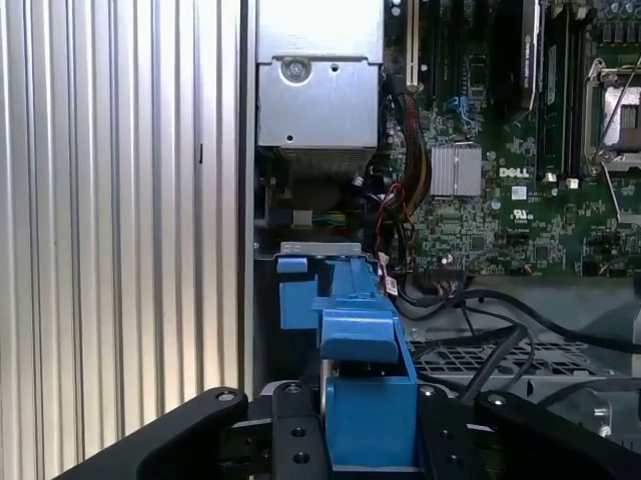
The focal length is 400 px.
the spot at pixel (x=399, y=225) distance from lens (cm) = 28.5
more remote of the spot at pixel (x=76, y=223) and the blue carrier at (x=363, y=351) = spot at pixel (x=76, y=223)
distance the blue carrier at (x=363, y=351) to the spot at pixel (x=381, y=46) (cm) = 17.0
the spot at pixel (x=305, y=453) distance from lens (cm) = 8.0
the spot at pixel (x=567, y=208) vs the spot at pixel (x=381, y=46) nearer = spot at pixel (x=381, y=46)
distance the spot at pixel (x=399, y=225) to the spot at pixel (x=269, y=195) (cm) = 10.1
